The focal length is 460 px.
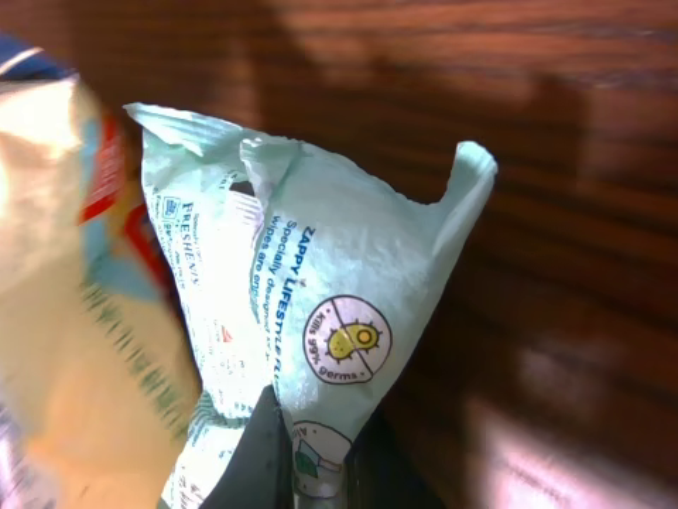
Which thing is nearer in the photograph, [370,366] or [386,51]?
[370,366]

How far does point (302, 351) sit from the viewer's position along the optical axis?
0.232 feet

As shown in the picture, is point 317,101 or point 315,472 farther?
point 317,101

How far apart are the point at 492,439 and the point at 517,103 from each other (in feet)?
0.211

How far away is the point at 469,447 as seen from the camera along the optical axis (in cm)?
9.9

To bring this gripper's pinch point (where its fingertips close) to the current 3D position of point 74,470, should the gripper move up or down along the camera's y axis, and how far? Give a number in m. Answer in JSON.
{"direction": "down", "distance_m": 0.025}

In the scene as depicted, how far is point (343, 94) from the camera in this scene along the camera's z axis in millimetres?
101

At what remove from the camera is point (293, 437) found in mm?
75

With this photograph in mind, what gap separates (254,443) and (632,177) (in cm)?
6.9

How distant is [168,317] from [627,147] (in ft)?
0.434

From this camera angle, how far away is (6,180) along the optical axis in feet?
0.274

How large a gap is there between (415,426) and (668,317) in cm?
5.6

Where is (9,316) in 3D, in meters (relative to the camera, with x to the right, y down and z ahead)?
(-0.081, 0.015, 0.106)

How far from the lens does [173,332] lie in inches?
5.85

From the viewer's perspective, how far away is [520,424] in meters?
0.090

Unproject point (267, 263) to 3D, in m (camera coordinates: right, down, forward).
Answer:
(-0.011, 0.001, 0.072)

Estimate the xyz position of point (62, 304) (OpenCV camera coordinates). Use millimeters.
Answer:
(-80, 15, 127)

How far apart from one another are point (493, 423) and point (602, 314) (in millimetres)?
31

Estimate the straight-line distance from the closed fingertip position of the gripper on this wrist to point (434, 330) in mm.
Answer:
34

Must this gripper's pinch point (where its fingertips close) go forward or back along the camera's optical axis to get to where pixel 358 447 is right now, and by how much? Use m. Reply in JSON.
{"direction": "back", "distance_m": 0.025}

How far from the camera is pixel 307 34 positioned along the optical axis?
0.342 feet

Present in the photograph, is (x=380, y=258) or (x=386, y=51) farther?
(x=386, y=51)

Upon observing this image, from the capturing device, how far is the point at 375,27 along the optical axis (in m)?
0.093

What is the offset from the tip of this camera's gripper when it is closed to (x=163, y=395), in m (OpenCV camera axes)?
(-0.048, 0.010, 0.046)
